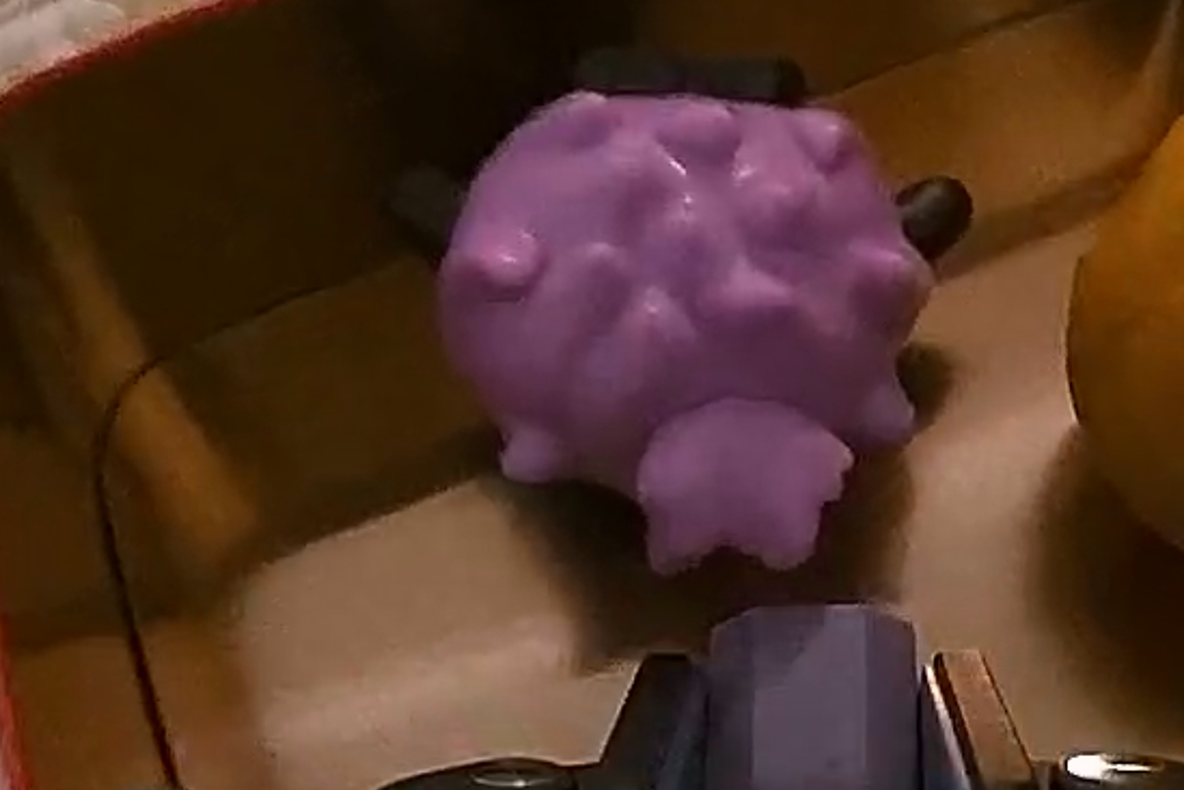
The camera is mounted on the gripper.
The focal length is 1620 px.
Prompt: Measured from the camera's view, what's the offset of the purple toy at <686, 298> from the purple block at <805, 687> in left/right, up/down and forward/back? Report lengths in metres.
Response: left: 0.011 m / up: 0.036 m / forward: 0.008 m

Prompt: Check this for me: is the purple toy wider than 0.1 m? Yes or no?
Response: no

